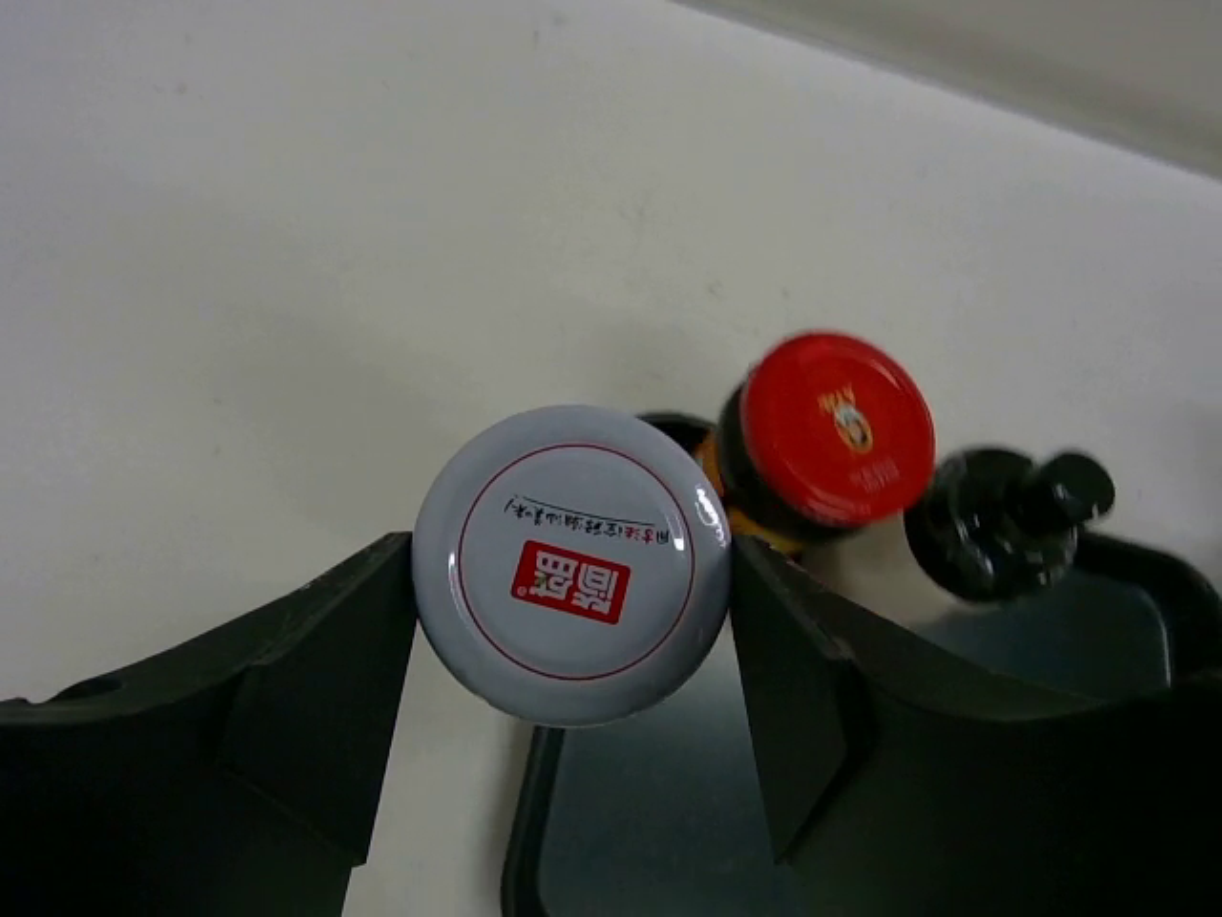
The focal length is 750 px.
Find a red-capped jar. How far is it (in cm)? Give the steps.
Pixel: (816, 453)
Edge pixels: (772, 352), (859, 526)
Size in pixels = sqrt((859 - 772)^2 + (526 - 352)^2) = 195 px
Physical size: about 6.1 cm
Distance = focal length * physical size / size in pixels = 750 * 6.1 / 195 = 23.5 cm
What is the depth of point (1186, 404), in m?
0.46
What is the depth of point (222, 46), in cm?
39.8
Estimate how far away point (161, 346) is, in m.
0.34
